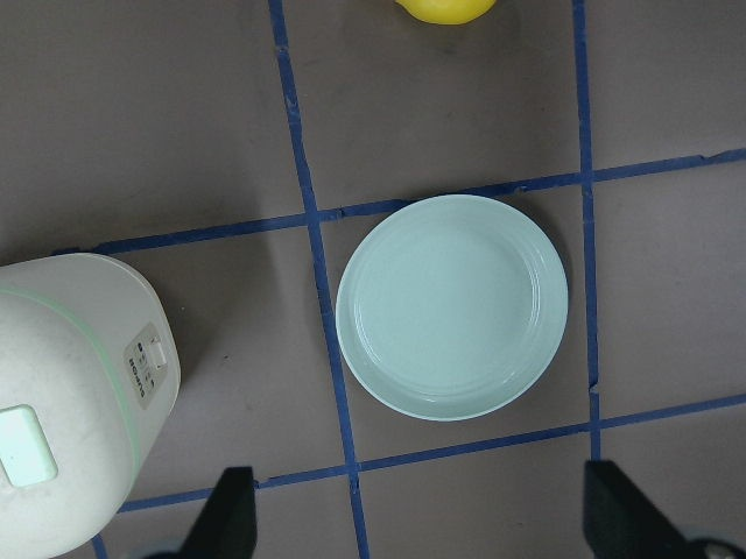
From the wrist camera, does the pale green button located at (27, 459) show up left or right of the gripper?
Left.

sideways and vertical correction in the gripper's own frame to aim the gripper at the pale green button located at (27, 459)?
0.198 m to the left and 0.049 m down.

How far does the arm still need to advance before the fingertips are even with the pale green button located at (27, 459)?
~0.122 m.

